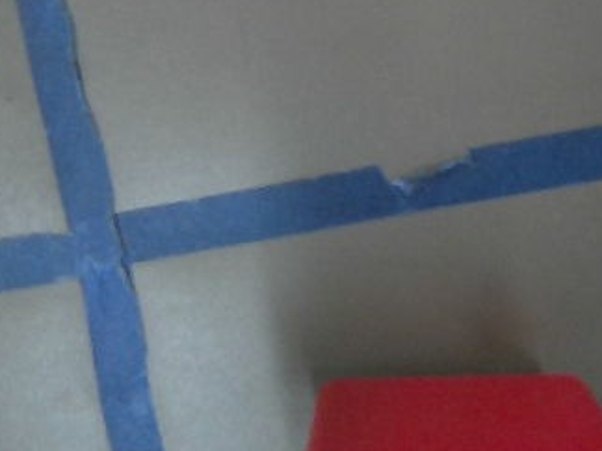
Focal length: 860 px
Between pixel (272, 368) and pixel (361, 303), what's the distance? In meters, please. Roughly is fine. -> 0.02 meters
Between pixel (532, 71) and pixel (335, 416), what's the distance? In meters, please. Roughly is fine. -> 0.07 meters
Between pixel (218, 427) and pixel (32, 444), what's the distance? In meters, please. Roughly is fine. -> 0.04 meters
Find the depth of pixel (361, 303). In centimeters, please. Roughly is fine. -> 16 centimeters
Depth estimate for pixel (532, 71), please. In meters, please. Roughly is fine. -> 0.15 meters
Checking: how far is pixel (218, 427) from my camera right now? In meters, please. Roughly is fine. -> 0.17 meters
